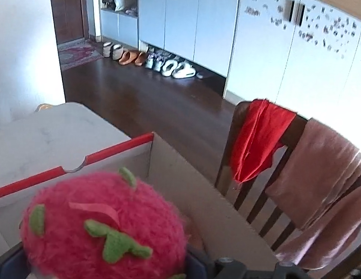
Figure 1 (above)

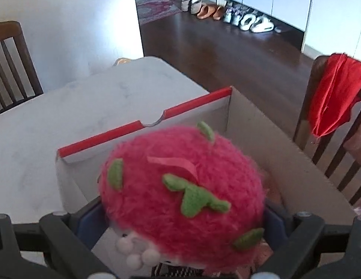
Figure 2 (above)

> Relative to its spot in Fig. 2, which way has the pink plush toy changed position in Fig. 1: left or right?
left
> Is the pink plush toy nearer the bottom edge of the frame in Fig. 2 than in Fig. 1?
no
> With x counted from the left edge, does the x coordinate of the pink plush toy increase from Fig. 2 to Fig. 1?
no
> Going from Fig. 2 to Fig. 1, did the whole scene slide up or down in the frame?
down
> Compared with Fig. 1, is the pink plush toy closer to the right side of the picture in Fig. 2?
yes
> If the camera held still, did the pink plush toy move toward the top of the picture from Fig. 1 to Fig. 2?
yes
